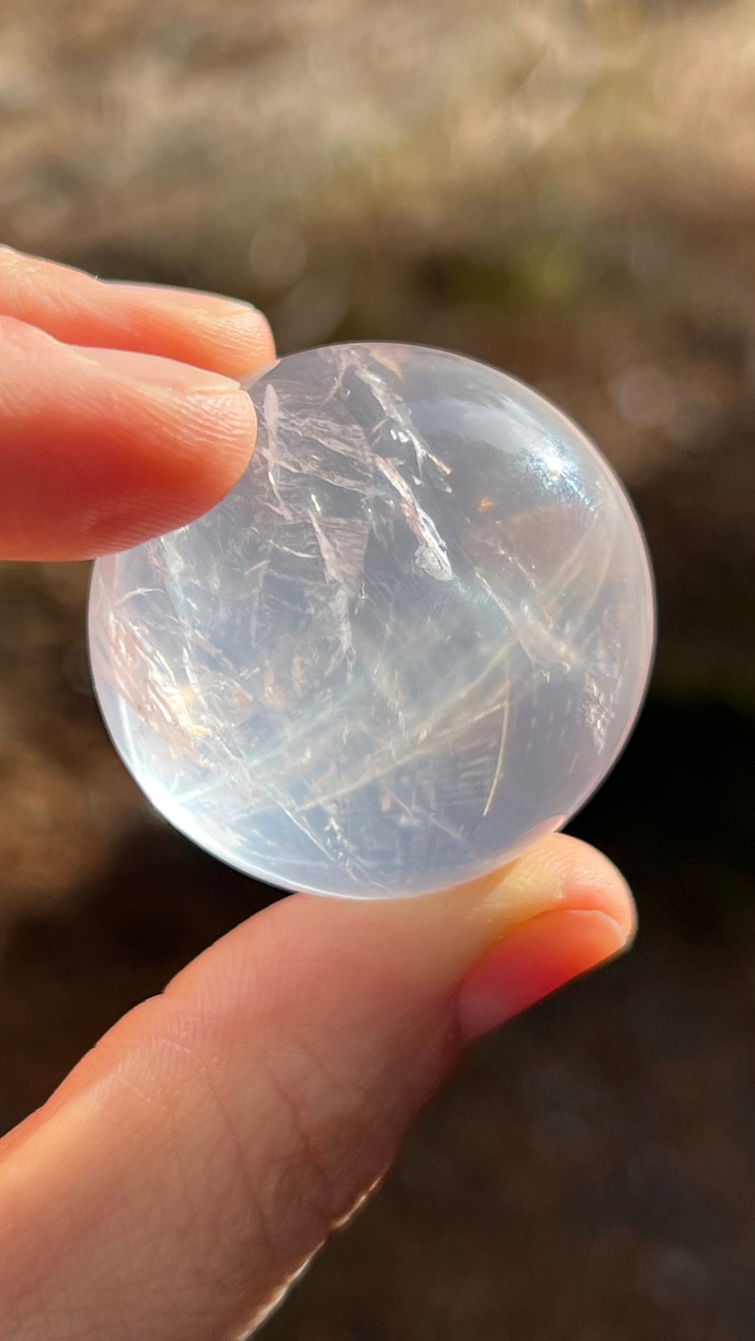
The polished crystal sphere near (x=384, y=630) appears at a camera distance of 12.9 cm.
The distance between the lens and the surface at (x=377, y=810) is 13.3 cm.
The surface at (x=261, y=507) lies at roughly 13.2 cm from the camera.
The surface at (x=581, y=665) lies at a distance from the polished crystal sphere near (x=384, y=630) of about 1.6 cm.
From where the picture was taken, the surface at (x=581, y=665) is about 13.5 cm away.
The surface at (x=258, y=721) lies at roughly 13.1 cm from the camera.
